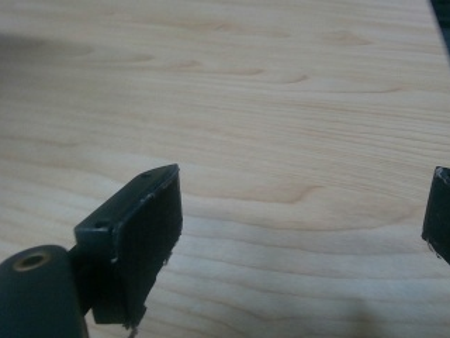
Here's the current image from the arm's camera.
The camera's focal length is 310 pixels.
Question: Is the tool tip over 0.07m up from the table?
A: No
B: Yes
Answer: A

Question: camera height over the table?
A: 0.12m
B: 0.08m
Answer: A

